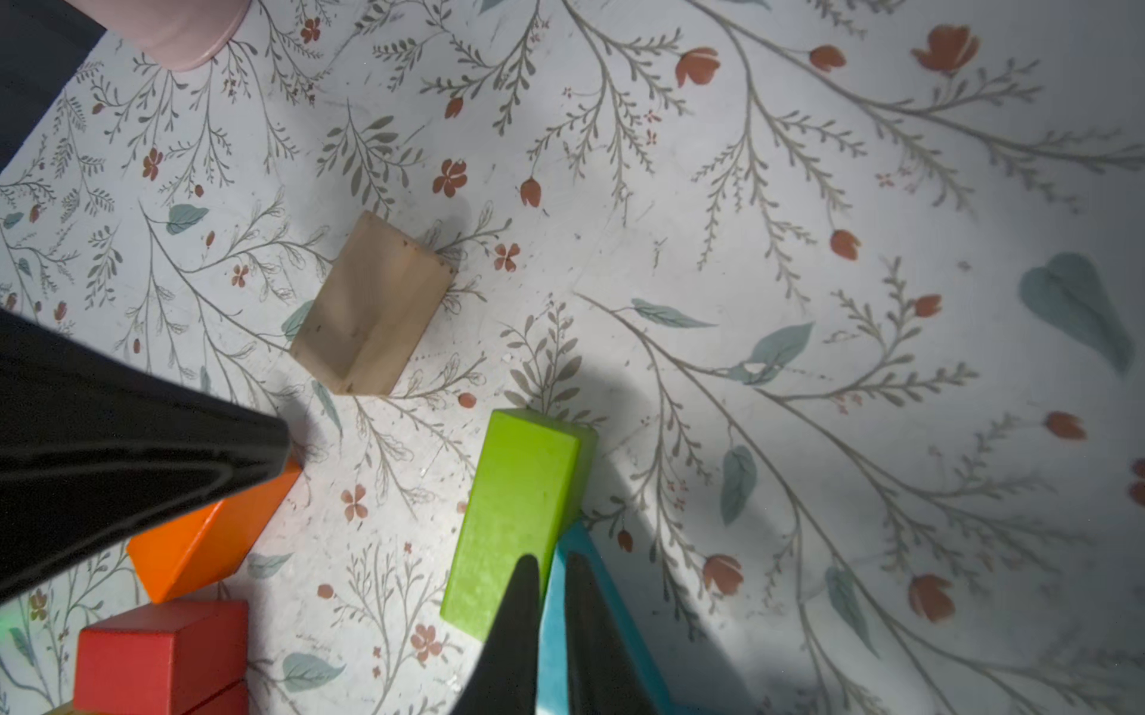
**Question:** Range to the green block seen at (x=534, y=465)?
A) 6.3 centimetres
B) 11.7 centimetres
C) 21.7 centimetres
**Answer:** B

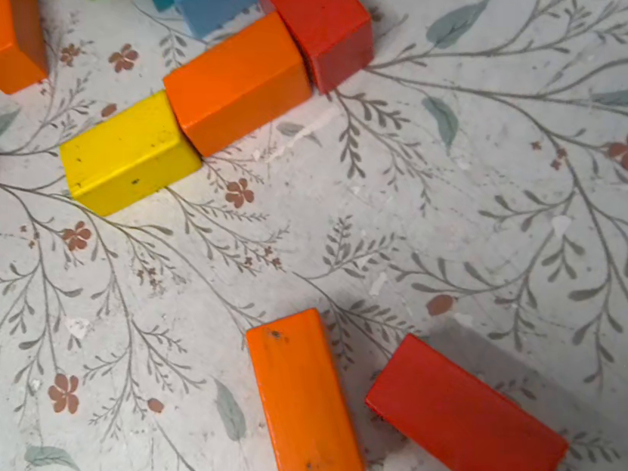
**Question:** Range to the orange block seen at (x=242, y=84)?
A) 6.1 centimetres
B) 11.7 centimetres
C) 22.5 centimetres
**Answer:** C

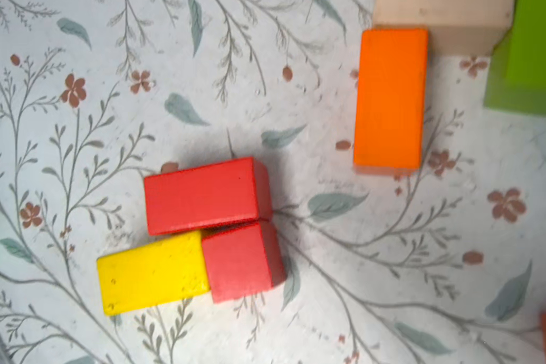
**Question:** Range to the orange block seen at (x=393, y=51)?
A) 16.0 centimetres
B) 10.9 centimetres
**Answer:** A

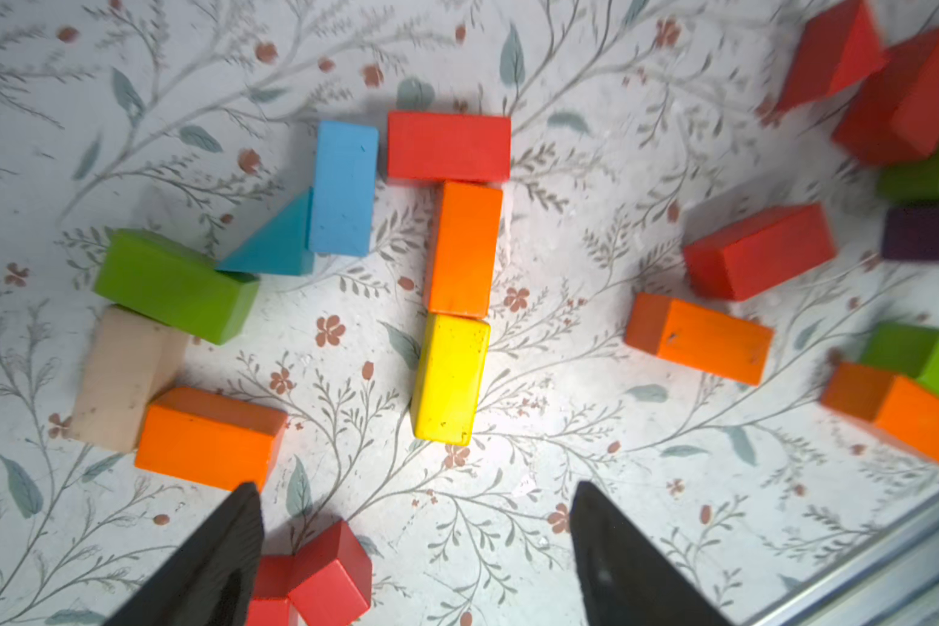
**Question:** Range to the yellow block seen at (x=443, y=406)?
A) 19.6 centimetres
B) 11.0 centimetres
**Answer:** A

